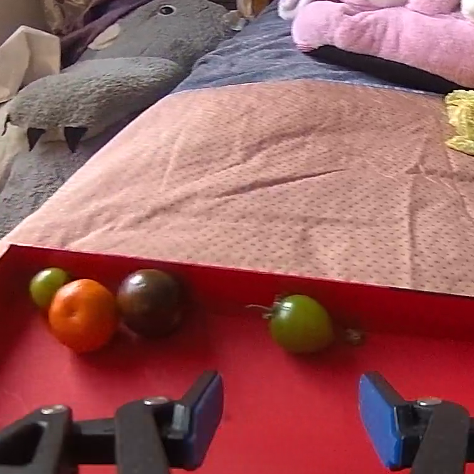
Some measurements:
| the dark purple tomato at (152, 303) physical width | 1.4 inches |
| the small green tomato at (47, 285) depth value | 9.8 inches |
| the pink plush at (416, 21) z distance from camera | 20.5 inches |
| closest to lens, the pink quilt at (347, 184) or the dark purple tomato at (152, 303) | the dark purple tomato |
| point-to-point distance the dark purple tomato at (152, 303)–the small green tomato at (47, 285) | 2.8 inches |
